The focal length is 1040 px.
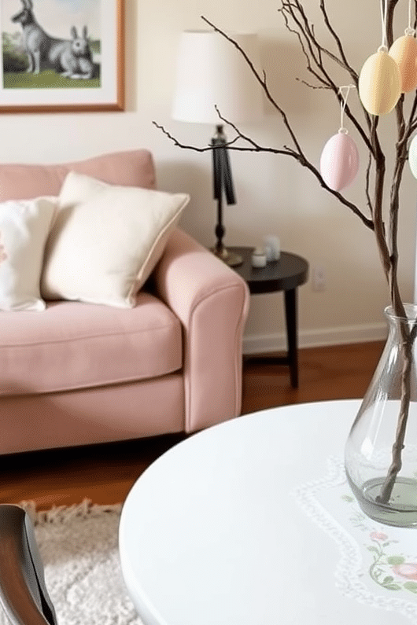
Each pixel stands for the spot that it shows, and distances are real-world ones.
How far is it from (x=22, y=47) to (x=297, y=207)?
1264 millimetres

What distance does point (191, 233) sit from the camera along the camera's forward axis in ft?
13.5

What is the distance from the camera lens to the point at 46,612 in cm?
116

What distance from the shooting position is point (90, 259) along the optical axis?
3.33 meters

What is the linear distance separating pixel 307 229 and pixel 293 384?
2.22ft

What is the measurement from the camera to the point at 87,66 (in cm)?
383

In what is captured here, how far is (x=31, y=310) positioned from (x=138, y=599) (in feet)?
6.75

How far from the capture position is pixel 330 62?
4.09 meters

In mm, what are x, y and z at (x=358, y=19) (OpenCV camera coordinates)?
(604, -1181, 4105)

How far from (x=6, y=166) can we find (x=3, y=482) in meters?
1.10

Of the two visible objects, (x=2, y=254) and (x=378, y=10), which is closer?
(x=2, y=254)

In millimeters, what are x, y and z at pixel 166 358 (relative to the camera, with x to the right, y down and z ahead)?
(-128, 137, 3235)

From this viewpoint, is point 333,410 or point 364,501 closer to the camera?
point 364,501

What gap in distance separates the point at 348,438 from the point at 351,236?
2.92 m

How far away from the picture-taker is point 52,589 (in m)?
2.64

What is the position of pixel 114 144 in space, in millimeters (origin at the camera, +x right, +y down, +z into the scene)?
(-358, -640, 3947)

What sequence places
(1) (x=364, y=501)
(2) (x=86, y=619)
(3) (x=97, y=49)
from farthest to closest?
(3) (x=97, y=49), (2) (x=86, y=619), (1) (x=364, y=501)

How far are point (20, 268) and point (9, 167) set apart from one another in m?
0.54

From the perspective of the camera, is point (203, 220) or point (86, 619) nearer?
point (86, 619)

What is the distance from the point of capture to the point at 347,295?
4412 mm

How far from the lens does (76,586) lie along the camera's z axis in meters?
2.65

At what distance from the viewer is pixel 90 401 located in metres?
3.20

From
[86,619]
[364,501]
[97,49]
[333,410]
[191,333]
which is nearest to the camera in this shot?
[364,501]
